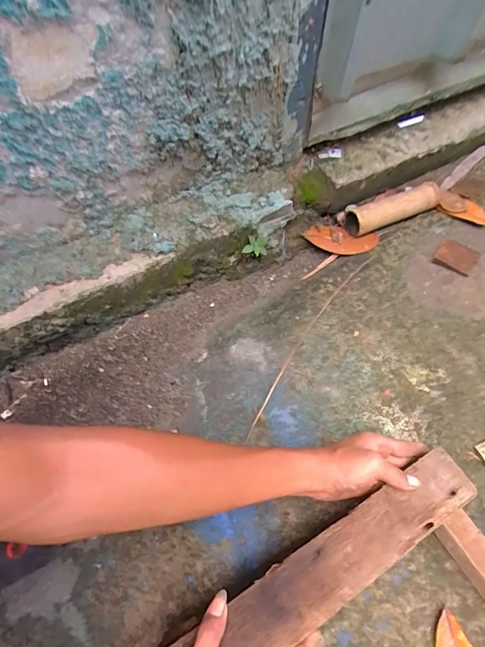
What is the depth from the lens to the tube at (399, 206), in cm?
68.9
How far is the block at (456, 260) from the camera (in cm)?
64.2
